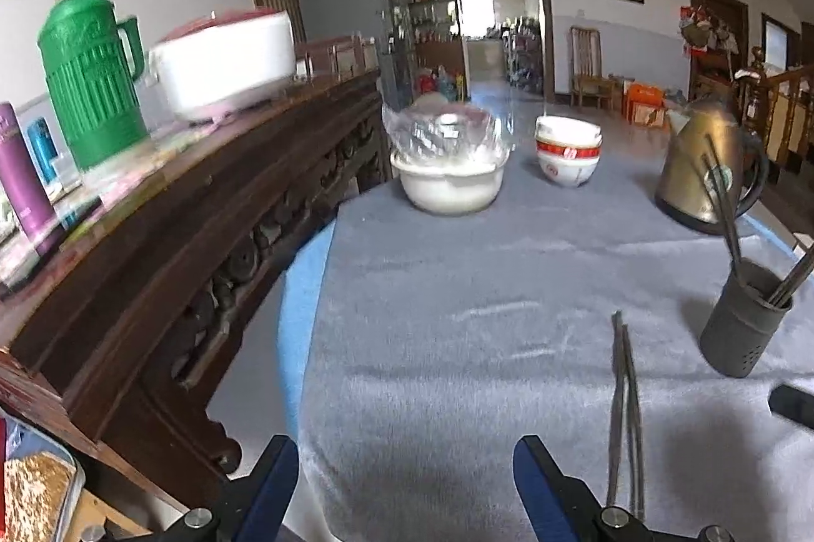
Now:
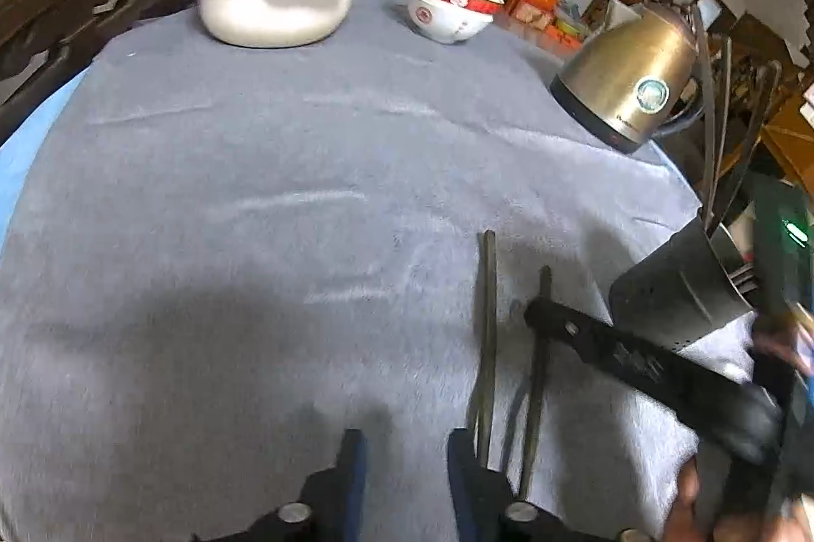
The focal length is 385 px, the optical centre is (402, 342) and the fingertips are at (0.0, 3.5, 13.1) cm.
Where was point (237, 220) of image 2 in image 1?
[468, 320]
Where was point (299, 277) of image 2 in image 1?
[507, 346]
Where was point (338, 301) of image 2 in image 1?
[530, 356]
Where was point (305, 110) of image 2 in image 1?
[492, 256]
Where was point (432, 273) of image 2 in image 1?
[579, 339]
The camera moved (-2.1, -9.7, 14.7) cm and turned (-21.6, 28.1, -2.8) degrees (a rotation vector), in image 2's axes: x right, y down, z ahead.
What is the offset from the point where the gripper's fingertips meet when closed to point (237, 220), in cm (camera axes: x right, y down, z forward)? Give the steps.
Match in image 1: (468, 320)
Lens distortion: too large to triangulate
Depth: about 19.1 cm
Right of the camera: about -9.1 cm
Down from the camera: about -6.7 cm
From the fingertips = (right, down, depth) - fingertips = (-9.1, -6.7, 19.1) - (0.0, 3.5, 13.1) = (-9.1, -10.2, 6.0) cm
Between the fingers? no
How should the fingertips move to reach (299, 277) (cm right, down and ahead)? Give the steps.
Match in image 1: (507, 346)
Lens distortion: small
Without the rotation = (507, 346) rotated by (21.6, -28.1, 2.8) degrees = (316, 193)
Shift in y = 193 - 277 = -84 px
Pixels from centre = 193 - 342 = -149 px
Depth = (focal length * move down - pixels from centre * move ahead) / shift = (385 * (-9.7) - (-149) * 14.7) / (-84) = (-3734.5 - (-2190.3)) / (-84) = -1544.2 / (-84) = 18.4 cm
Right of the camera: about -5.1 cm
Down from the camera: about -3.2 cm
From the fingertips = (right, down, depth) - fingertips = (-5.1, -3.2, 18.4) - (0.0, 3.5, 13.1) = (-5.1, -6.7, 5.3) cm
Between the fingers? no
